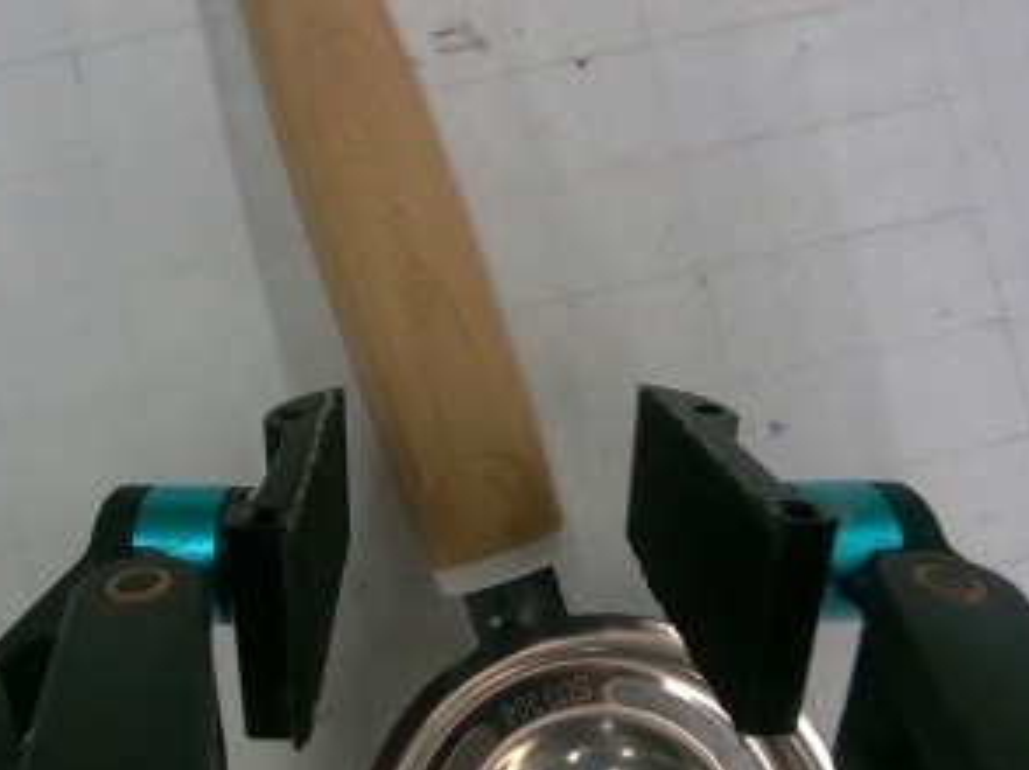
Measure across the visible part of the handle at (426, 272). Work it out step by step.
Physical size ≈ 2.3 cm
Edge pixels: (330, 305), (479, 255)
Size in pixels = √((479 - 330)² + (305 - 255)²) = 157 px
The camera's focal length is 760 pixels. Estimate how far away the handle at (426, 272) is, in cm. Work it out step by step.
Distance = focal length · physical size / size in pixels = 760 · 2.3 / 157 = 11.1 cm
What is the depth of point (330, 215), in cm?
11.0
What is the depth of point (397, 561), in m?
0.124
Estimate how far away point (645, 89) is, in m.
0.128
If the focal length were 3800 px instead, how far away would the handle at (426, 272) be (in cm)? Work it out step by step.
Distance = focal length · physical size / size in pixels = 3800 · 2.3 / 157 = 55.7 cm
